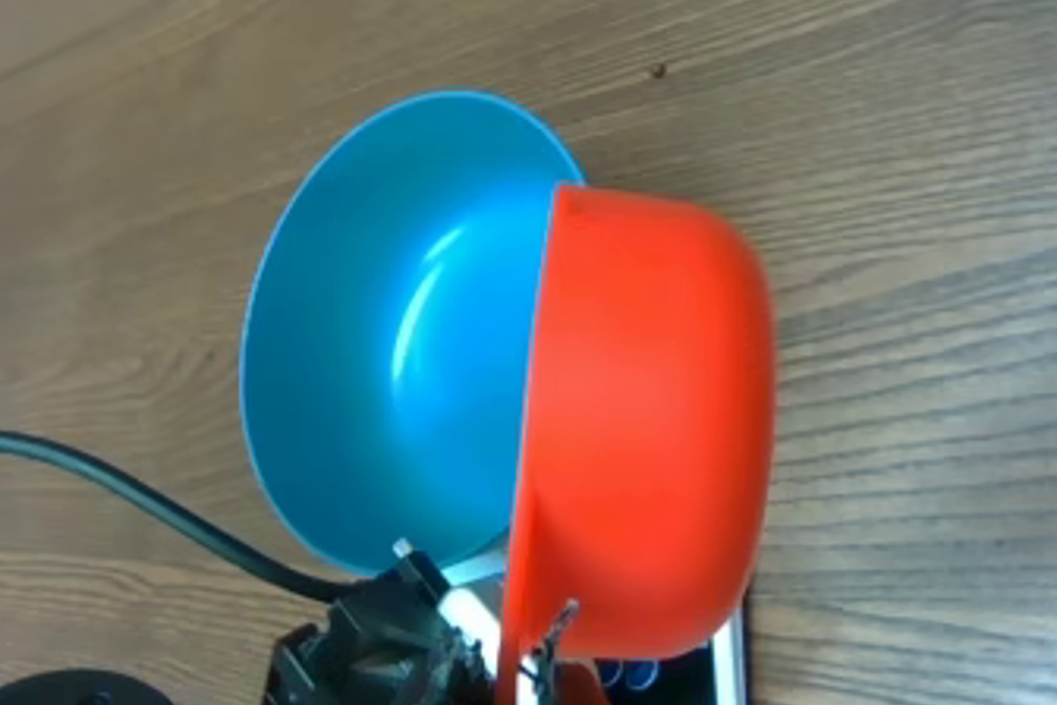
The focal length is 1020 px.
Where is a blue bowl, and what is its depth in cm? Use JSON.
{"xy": [391, 306], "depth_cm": 42.6}
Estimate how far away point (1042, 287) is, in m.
0.325
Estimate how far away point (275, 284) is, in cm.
39.8
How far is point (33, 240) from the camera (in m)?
0.731
